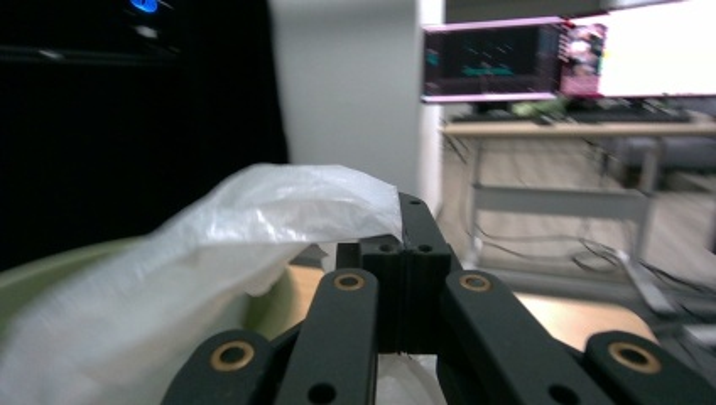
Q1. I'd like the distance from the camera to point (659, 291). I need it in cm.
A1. 156 cm.

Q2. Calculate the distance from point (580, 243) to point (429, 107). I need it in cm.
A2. 113 cm.

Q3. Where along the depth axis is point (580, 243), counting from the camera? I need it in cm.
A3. 203 cm.

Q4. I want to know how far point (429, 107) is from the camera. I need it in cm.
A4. 197 cm.

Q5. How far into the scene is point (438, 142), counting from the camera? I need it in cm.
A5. 230 cm.

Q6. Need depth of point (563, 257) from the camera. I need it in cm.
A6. 190 cm.

